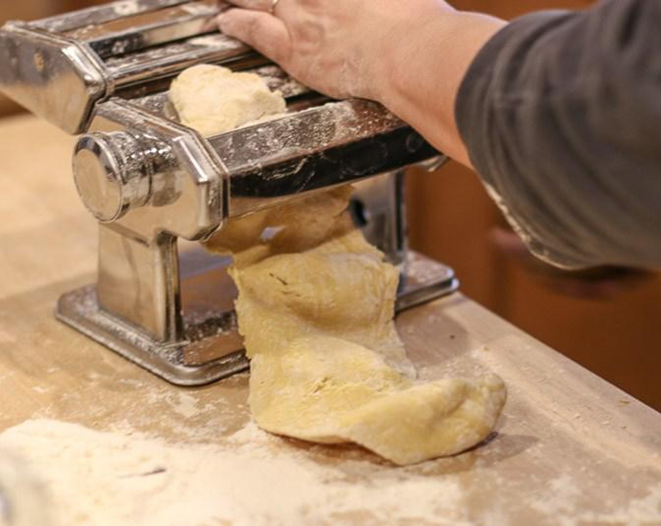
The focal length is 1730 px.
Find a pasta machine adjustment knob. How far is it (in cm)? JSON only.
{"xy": [113, 173], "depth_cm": 95.2}
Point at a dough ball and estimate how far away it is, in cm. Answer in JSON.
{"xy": [222, 98], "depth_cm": 101.8}
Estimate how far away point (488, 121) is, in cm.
87.7
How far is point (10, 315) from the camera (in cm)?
111.4
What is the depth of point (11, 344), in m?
1.075
